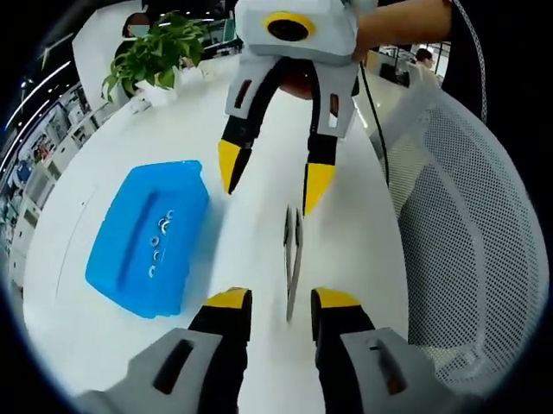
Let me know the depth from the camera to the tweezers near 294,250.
178 mm from the camera.

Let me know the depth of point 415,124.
216 mm from the camera.

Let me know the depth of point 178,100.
465 mm from the camera.

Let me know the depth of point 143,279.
152 mm from the camera.

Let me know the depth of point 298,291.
155 mm from the camera.

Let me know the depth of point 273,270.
167 mm from the camera.

